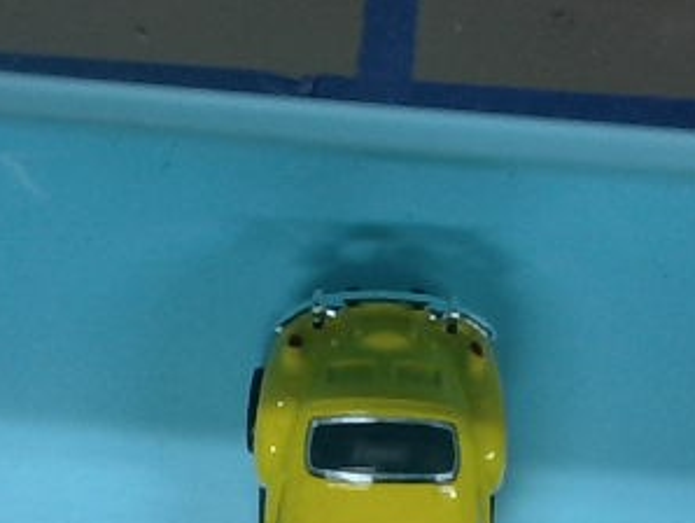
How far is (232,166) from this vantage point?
0.673ft

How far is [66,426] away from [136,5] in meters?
0.082

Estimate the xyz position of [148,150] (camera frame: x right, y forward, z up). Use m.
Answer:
(-0.037, 0.205, 0.021)

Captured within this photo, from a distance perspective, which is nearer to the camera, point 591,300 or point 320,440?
point 320,440

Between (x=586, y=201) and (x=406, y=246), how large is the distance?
3.4 centimetres

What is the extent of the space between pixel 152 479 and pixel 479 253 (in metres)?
0.080

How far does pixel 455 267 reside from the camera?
0.205 metres

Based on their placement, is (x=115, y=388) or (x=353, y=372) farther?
(x=115, y=388)

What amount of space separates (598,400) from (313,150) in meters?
0.073

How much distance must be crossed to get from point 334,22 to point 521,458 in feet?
0.300

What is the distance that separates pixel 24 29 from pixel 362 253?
2.96 inches

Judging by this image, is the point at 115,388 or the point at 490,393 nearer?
the point at 490,393

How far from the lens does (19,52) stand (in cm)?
20.5

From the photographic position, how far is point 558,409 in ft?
0.690

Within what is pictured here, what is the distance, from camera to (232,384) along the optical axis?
0.694 feet

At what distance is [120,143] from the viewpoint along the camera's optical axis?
0.205 m

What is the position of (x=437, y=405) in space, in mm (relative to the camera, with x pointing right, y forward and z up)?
(15, 175, -23)

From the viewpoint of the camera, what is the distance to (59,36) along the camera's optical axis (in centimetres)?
20.5

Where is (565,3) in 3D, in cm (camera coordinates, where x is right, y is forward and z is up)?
(4.0, 20.3, 4.7)

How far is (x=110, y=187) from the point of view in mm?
206

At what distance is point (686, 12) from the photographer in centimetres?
20.2
